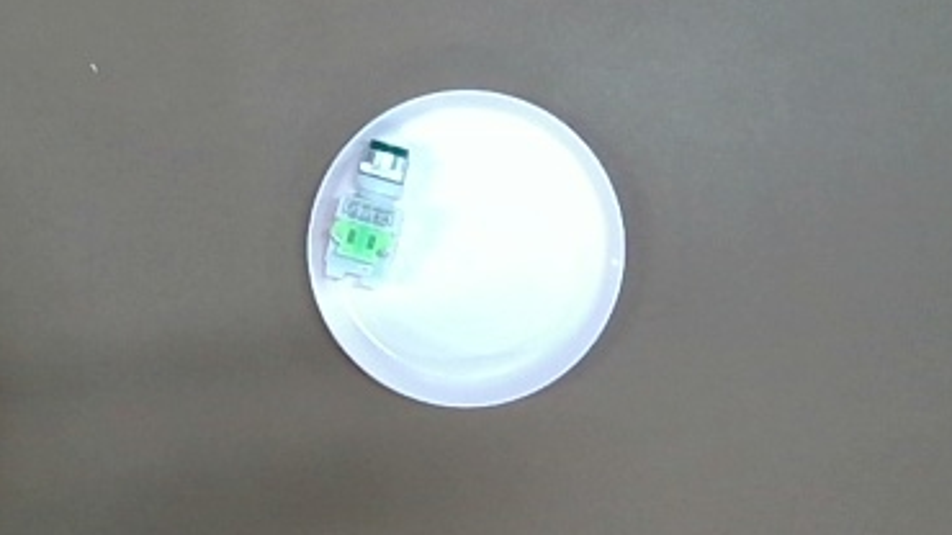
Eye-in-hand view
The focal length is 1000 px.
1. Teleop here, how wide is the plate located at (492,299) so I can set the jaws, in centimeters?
roughly 18.5 cm
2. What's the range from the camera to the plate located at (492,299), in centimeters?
roughly 59.7 cm
